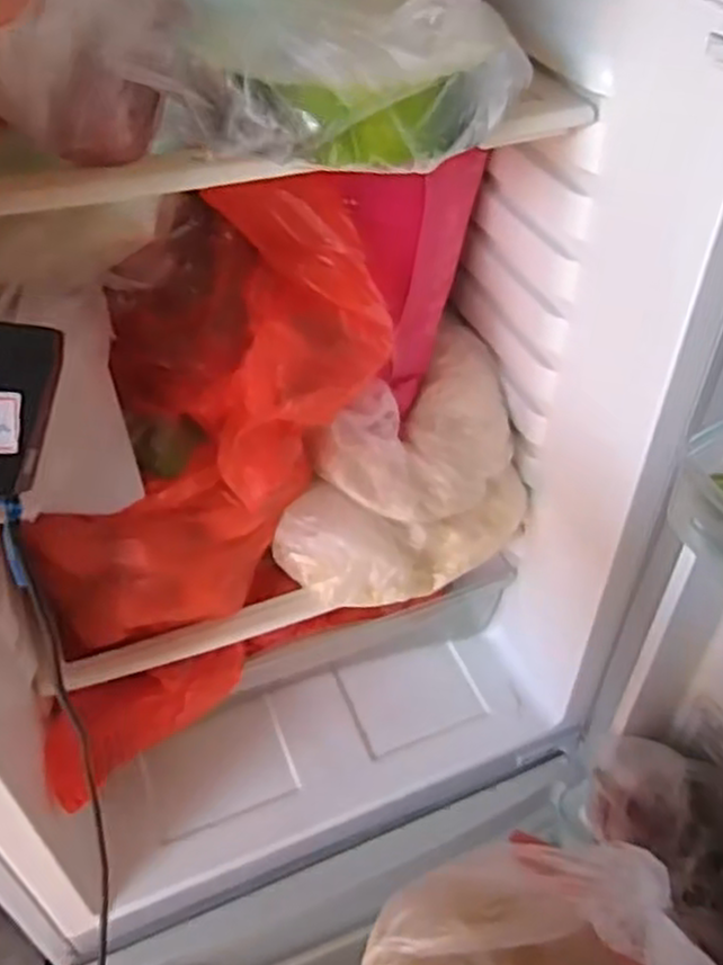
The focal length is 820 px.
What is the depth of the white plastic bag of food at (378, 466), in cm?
67.7
